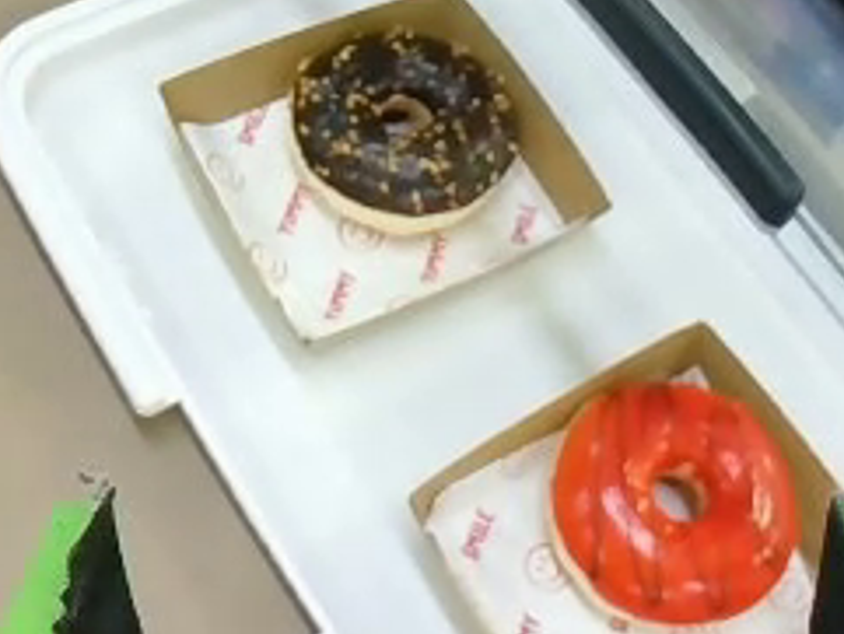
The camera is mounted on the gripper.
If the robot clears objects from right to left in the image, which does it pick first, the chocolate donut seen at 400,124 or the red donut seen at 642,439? the red donut
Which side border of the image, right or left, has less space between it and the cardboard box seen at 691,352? right
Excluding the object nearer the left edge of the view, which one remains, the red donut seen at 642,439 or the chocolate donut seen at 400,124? the red donut
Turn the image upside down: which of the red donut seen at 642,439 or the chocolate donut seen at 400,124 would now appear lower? the chocolate donut
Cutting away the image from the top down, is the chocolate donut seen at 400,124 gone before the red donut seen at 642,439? yes
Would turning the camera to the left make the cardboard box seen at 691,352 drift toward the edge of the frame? yes
